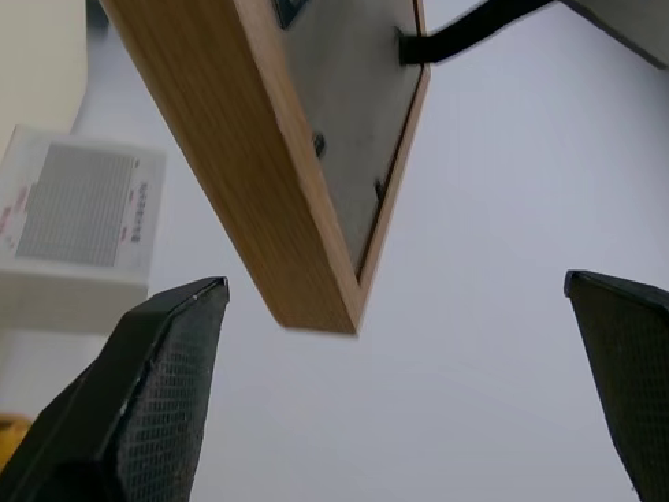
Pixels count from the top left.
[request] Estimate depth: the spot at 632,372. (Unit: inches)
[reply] roughly 3.2 inches
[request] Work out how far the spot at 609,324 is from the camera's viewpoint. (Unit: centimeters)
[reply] roughly 9.0 centimeters
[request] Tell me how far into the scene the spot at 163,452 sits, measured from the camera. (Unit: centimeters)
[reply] roughly 7.1 centimeters
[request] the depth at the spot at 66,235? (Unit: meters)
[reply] roughly 0.481 meters
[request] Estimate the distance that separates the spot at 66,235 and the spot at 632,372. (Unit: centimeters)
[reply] roughly 49.1 centimeters
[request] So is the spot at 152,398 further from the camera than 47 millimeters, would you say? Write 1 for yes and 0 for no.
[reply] 1
